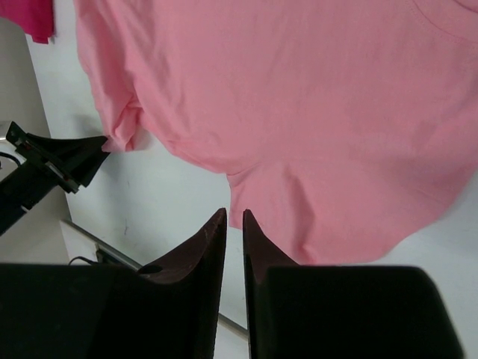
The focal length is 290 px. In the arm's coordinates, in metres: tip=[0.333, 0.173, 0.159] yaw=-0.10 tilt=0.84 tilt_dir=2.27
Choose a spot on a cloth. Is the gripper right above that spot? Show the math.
Cloth: at (332, 108)
Where the gripper would land: (343, 158)
Gap right in the picture ≈ -0.013 m
Gap up in the picture ≈ 0.042 m
Picture right, in the arm's axes = (cos(yaw), sin(yaw)) = (cos(-0.10), sin(-0.10)) = (0.995, -0.100)
Picture up, in the arm's axes = (-sin(yaw), cos(yaw)) = (0.100, 0.995)
Move = gap right × picture right + gap up × picture up = -0.013 × (0.995, -0.100) + 0.042 × (0.100, 0.995) = (-0.009, 0.043) m
Goal = tip + move = (0.333, 0.173) + (-0.009, 0.043) = (0.324, 0.216) m
Distance to move = √((-0.009)² + 0.043²) = 0.044 m
Lined up (within 0.02 m)? 0.044 ≥ 0.02, so no
